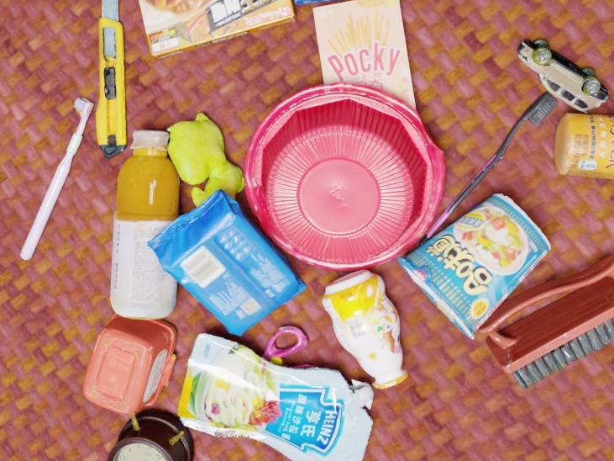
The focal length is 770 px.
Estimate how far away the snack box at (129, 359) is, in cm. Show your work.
Edges: (150, 320), (120, 414)
True size parallel to the image plane ≈ 10.1 cm
Apparent size = √((150 − 120)² + (414 − 320)²) = 99 px
Distance = focal length × true size ÷ apparent size = 770 × 10.1 ÷ 99 = 78.6 cm
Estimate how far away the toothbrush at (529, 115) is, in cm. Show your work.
Edges: (555, 99), (421, 239)
True size parallel to the image plane ≈ 18.7 cm
Apparent size = √((555 − 421)² + (239 − 99)²) = 194 px
Distance = focal length × true size ÷ apparent size = 770 × 18.7 ÷ 194 = 74.2 cm
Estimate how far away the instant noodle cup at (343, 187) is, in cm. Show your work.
Edges: (243, 176), (445, 176)
True size parallel to the image plane ≈ 19.1 cm
Apparent size = 445 − 243 = 202 px
Distance = focal length × true size ÷ apparent size = 770 × 19.1 ÷ 202 = 72.8 cm
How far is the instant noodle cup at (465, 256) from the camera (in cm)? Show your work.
Edges: (432, 302), (526, 214)
True size parallel to the image plane ≈ 11.9 cm
Apparent size = √((526 − 432)² + (302 − 214)²) = 129 px
Distance = focal length × true size ÷ apparent size = 770 × 11.9 ÷ 129 = 71.0 cm
